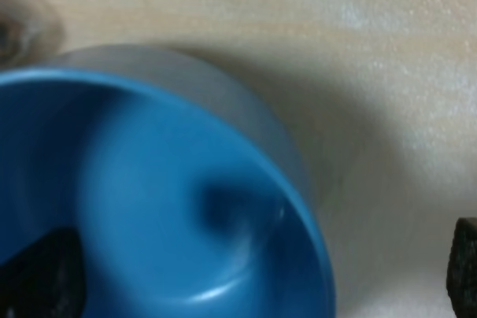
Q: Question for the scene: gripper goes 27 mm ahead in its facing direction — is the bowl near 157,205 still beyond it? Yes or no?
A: Yes
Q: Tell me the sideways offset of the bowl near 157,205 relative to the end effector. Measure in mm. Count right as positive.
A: -35
